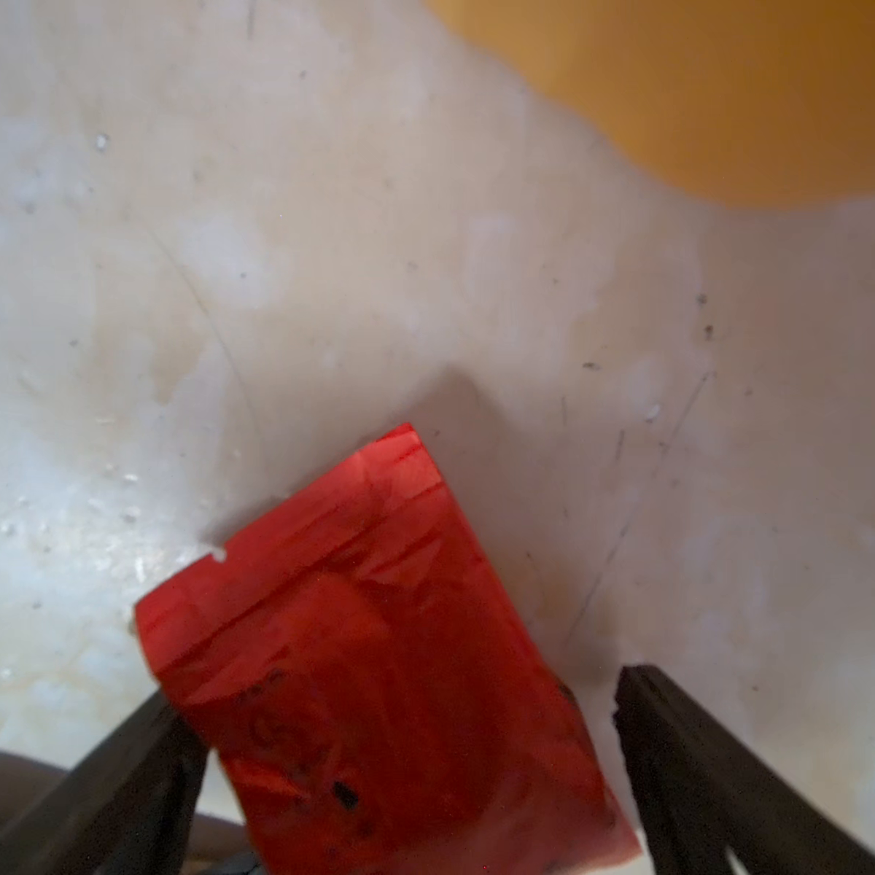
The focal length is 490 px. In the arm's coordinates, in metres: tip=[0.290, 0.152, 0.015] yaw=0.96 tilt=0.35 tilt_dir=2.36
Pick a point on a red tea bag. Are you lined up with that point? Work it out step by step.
Red tea bag: pixel (370, 643)
Going straight down, the gripper lands at: (410, 711)
Error right in the picture ≈ -0.007 m
Error up in the picture ≈ 0.022 m
Picture right, in the arm's axes = (cos(yaw), sin(yaw)) = (cos(0.96), sin(0.96)) = (0.574, 0.819)
Picture up, in the arm's axes = (-sin(yaw), cos(yaw)) = (-0.819, 0.574)
Move = error right × picture right + error up × picture up = -0.007 × (0.574, 0.819) + 0.022 × (-0.819, 0.574) = (-0.022, 0.007) m
Target = tip + move = (0.290, 0.152) + (-0.022, 0.007) = (0.268, 0.159) m
Distance to move = √((-0.022)² + 0.007²) = 0.023 m
Lined up (within 0.02 m)? 0.023 ≥ 0.02, so no
